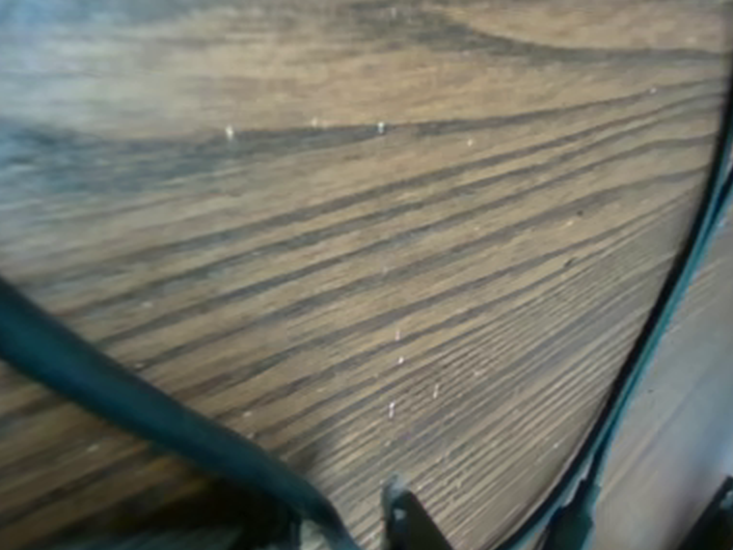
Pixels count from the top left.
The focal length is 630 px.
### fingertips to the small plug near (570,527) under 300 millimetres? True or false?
true

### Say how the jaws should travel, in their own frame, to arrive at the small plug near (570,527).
right 72 millimetres, down 84 millimetres, forward 77 millimetres

